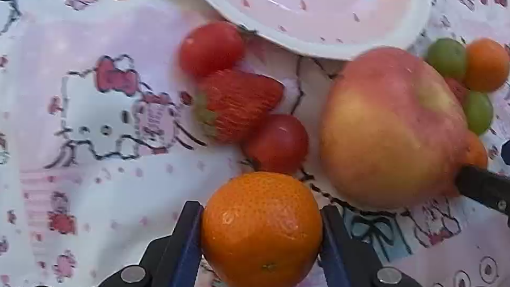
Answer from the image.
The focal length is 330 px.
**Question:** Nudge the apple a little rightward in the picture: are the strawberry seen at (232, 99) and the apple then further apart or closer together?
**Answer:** further apart

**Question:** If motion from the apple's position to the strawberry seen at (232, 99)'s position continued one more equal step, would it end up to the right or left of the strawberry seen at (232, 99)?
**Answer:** left

